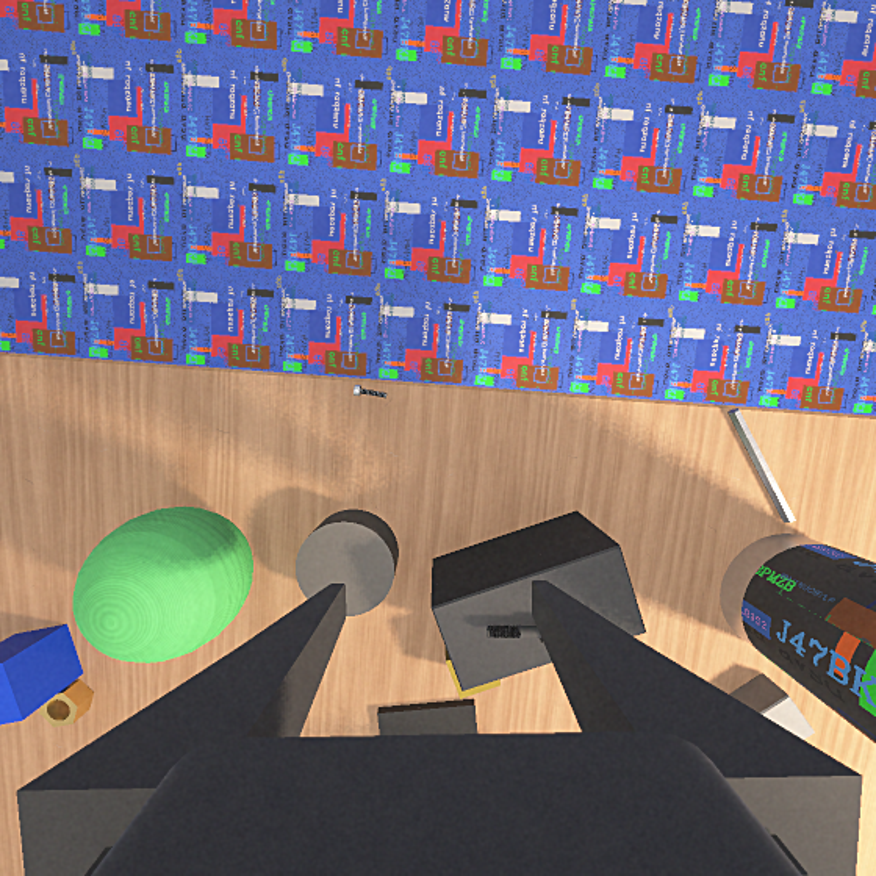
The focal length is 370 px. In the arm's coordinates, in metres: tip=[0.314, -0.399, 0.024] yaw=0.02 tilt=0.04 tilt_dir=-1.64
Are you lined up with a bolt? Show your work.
Bolt: pixel (513, 632)
Where the gripper would land: (438, 539)
Offset right in the image ≈ 0.031 m
Offset up in the image ≈ -0.019 m
Image right, in the arm's axes = (cos(yaw), sin(yaw)) = (cos(0.02), sin(0.02)) = (1.000, 0.020)
Image up, in the arm's axes = (-sin(yaw), cos(yaw)) = (-0.020, 1.000)
Move = offset right × image right + offset up × image up = 0.031 × (1.000, 0.020) + (-0.019) × (-0.020, 1.000) = (0.031, -0.018) m
Target = tip + move = (0.314, -0.399) + (0.031, -0.018) = (0.345, -0.417) m
Length of the move = √(0.031² + (-0.018)²) = 0.036 m
Lined up (within 0.02 m)? 0.036 ≥ 0.02, so no
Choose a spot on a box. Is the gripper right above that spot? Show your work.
Box: pixel (504, 593)
Where the gripper would land: (438, 539)
Offset right in the image ≈ 0.028 m
Offset up in the image ≈ -0.005 m
Image right, in the arm's axes = (cos(yaw), sin(yaw)) = (cos(0.02), sin(0.02)) = (1.000, 0.020)
Image up, in the arm's axes = (-sin(yaw), cos(yaw)) = (-0.020, 1.000)
Move = offset right × image right + offset up × image up = 0.028 × (1.000, 0.020) + (-0.005) × (-0.020, 1.000) = (0.028, -0.004) m
Target = tip + move = (0.314, -0.399) + (0.028, -0.004) = (0.342, -0.403) m
Length of the move = √(0.028² + (-0.004)²) = 0.028 m
Lined up (within 0.02 m)? 0.028 ≥ 0.02, so no
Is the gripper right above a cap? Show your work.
Cap: pixel (349, 559)
Where the gripper would land: (438, 539)
Offset right in the image ≈ -0.044 m
Offset up in the image ≈ -0.001 m
Image right, in the arm's axes = (cos(yaw), sin(yaw)) = (cos(0.02), sin(0.02)) = (1.000, 0.020)
Image up, in the arm's axes = (-sin(yaw), cos(yaw)) = (-0.020, 1.000)
Move = offset right × image right + offset up × image up = -0.044 × (1.000, 0.020) + (-0.001) × (-0.020, 1.000) = (-0.044, -0.002) m
Target = tip + move = (0.314, -0.399) + (-0.044, -0.002) = (0.270, -0.401) m
Length of the move = √((-0.044)² + (-0.002)²) = 0.044 m
Lined up (within 0.02 m)? 0.044 ≥ 0.02, so no
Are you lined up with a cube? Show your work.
Cube: pixel (35, 670)
Where the gripper would land: (438, 539)
Offset right in the image ≈ -0.210 m
Offset up in the image ≈ -0.060 m
Image right, in the arm's axes = (cos(yaw), sin(yaw)) = (cos(0.02), sin(0.02)) = (1.000, 0.020)
Image up, in the arm's axes = (-sin(yaw), cos(yaw)) = (-0.020, 1.000)
Move = offset right × image right + offset up × image up = -0.210 × (1.000, 0.020) + (-0.060) × (-0.020, 1.000) = (-0.209, -0.064) m
Target = tip + move = (0.314, -0.399) + (-0.209, -0.064) = (0.105, -0.463) m
Length of the move = √((-0.209)² + (-0.064)²) = 0.219 m
Lined up (within 0.02 m)? 0.219 ≥ 0.02, so no
